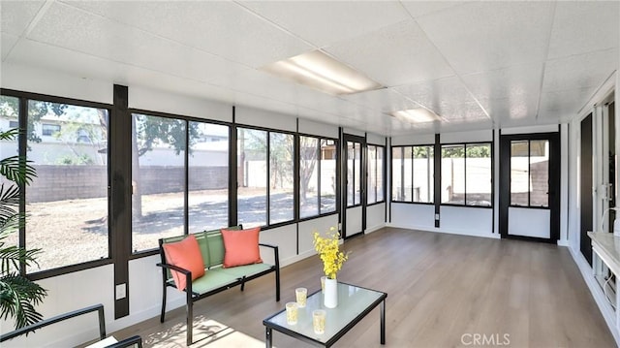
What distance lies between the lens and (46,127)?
271 centimetres

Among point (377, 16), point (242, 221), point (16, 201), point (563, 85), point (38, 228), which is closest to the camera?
point (377, 16)

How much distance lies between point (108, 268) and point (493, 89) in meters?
4.23

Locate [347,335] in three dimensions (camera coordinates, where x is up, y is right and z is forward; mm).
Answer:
(-1451, 334, 2875)

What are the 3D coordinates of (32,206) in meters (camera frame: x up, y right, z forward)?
(-0.27, -2.26, 2.61)

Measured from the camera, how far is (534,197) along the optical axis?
21.4 feet

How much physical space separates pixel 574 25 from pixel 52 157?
3926 millimetres

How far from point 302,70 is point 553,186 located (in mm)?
6075

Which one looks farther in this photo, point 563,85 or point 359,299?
point 563,85

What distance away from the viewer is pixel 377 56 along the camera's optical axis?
2422 mm

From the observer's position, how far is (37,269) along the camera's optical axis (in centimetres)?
261

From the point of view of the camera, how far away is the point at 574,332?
2.93 metres

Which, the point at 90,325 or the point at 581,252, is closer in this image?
the point at 90,325

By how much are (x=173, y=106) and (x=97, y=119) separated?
2.48ft

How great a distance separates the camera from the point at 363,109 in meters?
4.55

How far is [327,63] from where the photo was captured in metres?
2.64

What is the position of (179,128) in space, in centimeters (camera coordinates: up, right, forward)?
(52, -148, 364)

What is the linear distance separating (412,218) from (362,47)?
21.2ft

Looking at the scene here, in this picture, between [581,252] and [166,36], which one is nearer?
[166,36]

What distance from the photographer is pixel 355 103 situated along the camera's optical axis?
4.16 m

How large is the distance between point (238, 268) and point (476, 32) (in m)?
3.04

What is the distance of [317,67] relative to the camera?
9.07ft

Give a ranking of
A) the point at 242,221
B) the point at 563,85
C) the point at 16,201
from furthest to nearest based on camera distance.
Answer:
the point at 242,221, the point at 563,85, the point at 16,201
